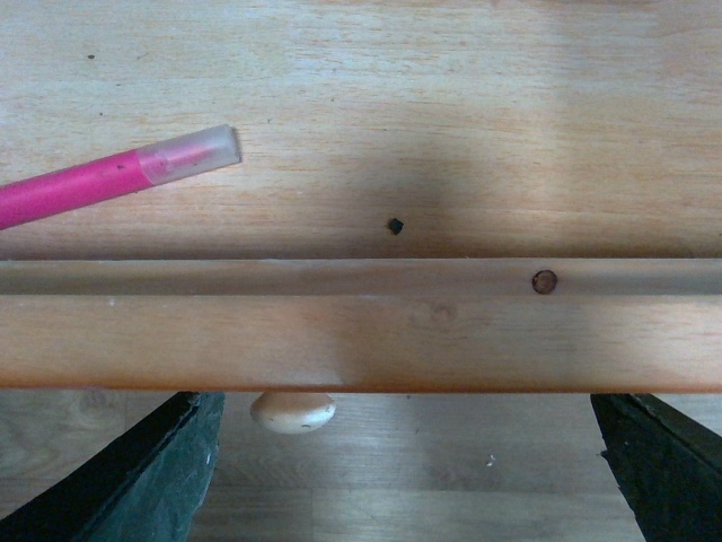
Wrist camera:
Seen from the camera, the pink marker at (114, 177) lies at a depth of 16.0 centimeters.
Measured from the fingertips, the round knob at (295, 411) is 3.7 centimeters away.
Looking through the wrist camera, the vertical separation between the gripper's forward line and the pink marker at (114, 177) is 2.0 centimeters up.
In the wrist camera frame, the gripper points at the open drawer at (361, 328) by going up.
